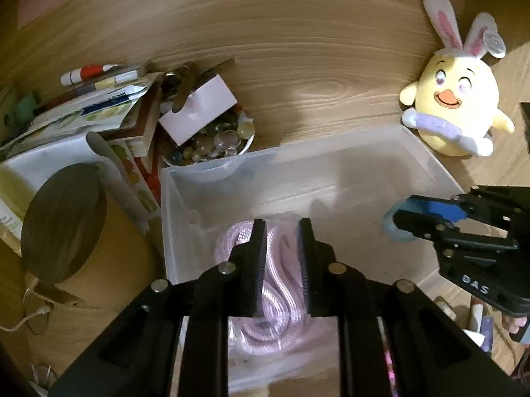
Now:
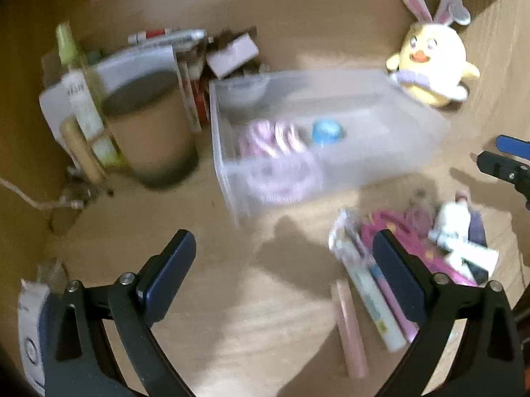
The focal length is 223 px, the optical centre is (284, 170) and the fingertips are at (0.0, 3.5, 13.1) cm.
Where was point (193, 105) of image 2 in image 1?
[146, 187]
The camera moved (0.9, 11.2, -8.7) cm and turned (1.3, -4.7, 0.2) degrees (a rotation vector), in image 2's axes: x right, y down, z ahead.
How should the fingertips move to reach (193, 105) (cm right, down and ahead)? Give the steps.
Same point in image 1: (146, 187)
Lens distortion: too large to triangulate
Estimated depth ≈ 28.4 cm
Right of the camera ≈ -12.6 cm
Down from the camera ≈ -9.1 cm
Offset = (right, down, depth) − fingertips = (-12.6, -9.1, 28.4) − (0.0, 3.5, 13.1) = (-12.6, -12.6, 15.3) cm
Between the fingers? no
